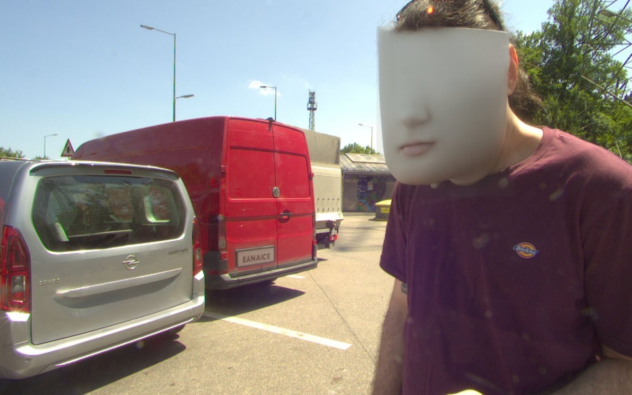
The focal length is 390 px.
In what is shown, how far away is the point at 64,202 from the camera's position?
3.20 m

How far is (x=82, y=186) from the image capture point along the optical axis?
316cm

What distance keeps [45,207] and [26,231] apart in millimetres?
192

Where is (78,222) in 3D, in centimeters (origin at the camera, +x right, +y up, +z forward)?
(-204, -18, 302)

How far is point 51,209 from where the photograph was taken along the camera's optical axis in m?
3.03

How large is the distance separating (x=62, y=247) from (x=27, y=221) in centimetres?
28

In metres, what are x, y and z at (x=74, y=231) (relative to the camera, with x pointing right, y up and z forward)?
(-2.18, -0.26, 3.18)

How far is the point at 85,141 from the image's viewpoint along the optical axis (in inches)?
284

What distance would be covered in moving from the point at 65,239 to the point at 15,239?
1.13ft

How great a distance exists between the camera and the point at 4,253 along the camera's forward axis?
2662 millimetres

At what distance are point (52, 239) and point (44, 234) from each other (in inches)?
4.3

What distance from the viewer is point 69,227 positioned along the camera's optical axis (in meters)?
3.15

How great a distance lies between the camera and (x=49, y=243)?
2.85 meters

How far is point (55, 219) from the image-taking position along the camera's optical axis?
9.81ft

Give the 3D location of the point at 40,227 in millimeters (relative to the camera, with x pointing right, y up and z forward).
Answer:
(-2112, -198, 2743)

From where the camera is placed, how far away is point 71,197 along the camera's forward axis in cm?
322
